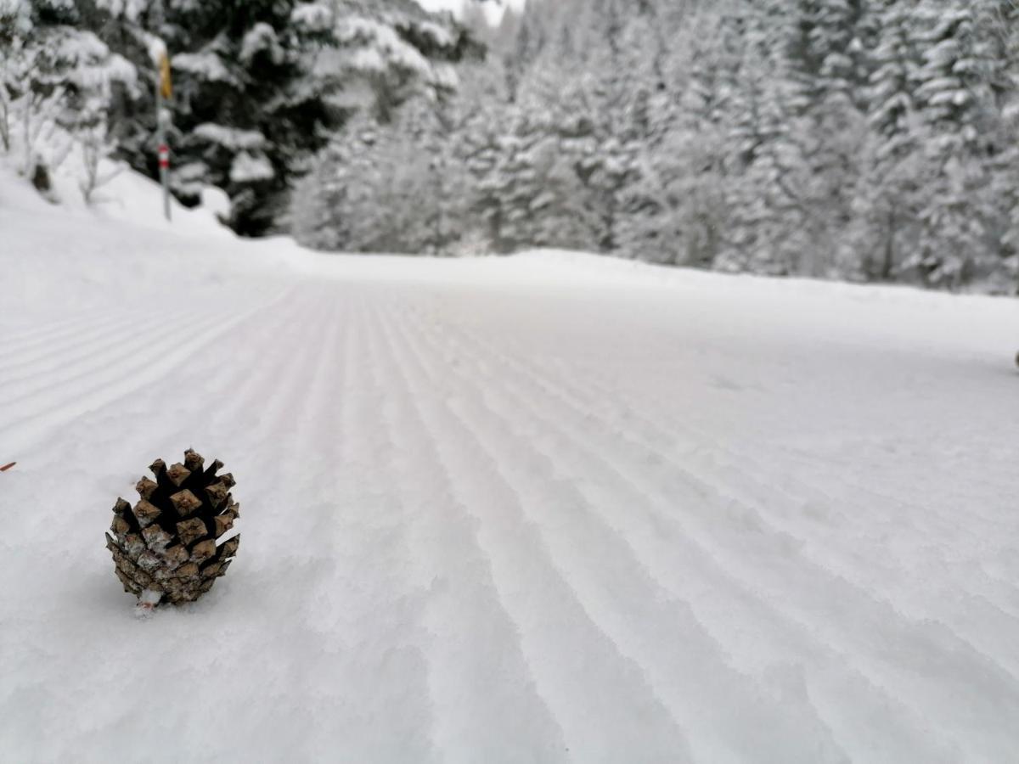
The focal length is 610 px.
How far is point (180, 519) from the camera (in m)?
1.075
